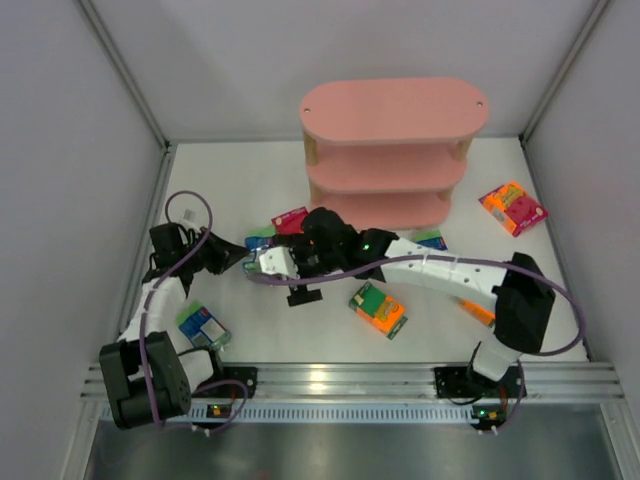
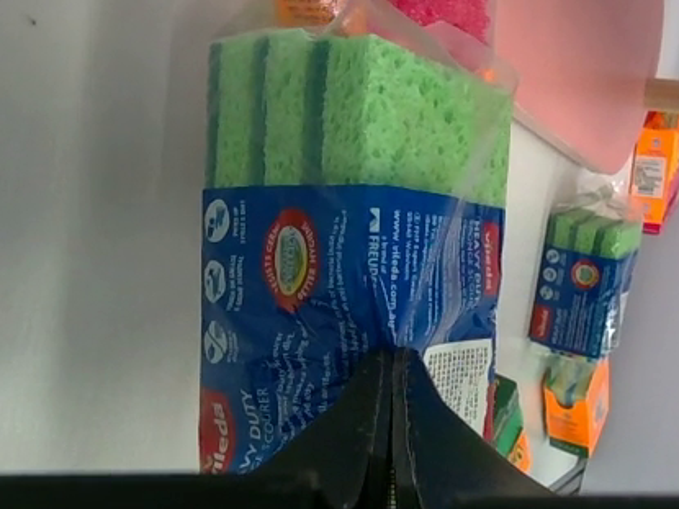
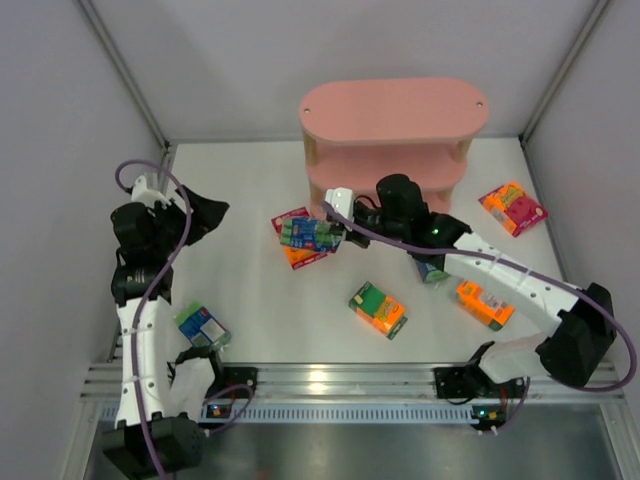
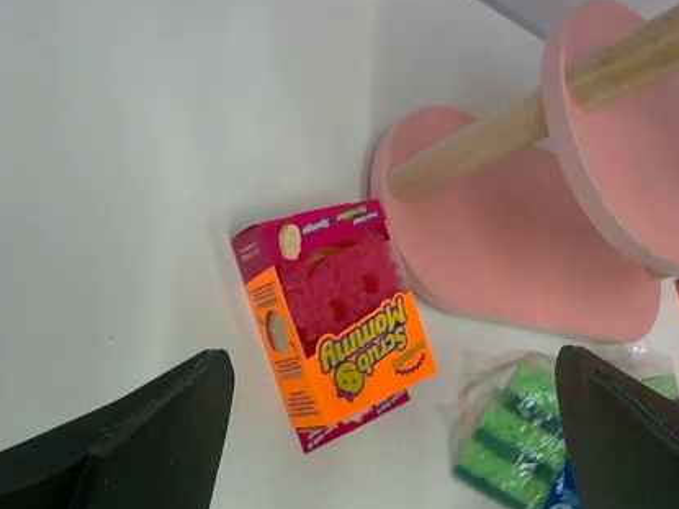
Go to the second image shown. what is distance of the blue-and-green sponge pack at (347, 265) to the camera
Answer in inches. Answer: 5.6
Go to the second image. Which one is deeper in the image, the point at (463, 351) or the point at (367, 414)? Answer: point at (463, 351)
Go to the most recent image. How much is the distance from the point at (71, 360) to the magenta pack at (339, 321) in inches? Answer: 6.2
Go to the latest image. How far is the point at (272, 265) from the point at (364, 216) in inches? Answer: 3.3
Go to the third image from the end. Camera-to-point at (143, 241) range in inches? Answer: 8.6
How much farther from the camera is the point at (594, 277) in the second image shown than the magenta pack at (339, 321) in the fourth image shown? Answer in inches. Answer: 4.0
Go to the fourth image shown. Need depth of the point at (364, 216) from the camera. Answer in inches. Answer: 17.6
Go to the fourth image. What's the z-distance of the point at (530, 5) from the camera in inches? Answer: 27.4
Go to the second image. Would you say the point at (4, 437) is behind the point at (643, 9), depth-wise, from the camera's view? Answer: No
